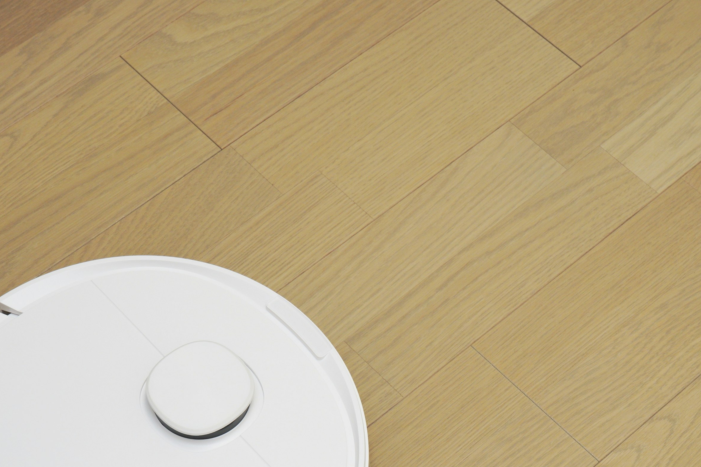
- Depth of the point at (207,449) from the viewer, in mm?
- Looks like 1061 mm.
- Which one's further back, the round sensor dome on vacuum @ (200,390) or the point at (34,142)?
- The point at (34,142) is further away.
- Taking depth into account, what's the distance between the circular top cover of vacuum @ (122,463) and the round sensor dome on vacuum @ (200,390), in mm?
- About 78 mm, straight-line.
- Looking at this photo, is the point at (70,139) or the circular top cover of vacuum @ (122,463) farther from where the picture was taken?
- The point at (70,139) is the farther one.
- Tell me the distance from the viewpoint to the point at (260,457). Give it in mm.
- The camera is 1063 mm from the point at (260,457).
